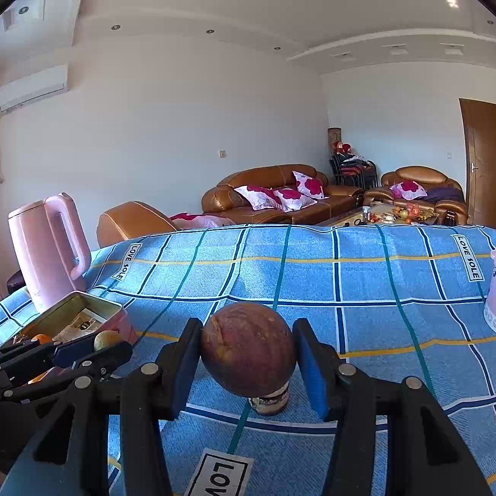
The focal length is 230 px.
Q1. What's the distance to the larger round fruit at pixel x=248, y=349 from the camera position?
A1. 9.2 centimetres

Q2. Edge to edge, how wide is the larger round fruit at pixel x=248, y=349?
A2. 4.3 centimetres

